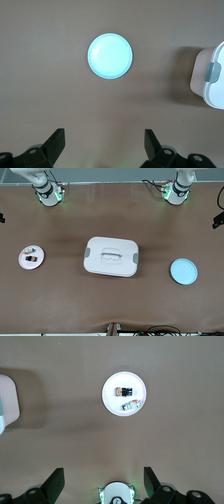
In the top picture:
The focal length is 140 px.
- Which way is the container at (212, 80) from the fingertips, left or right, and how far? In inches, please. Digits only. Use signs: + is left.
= -13.2
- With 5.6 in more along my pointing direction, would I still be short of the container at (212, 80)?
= Yes.
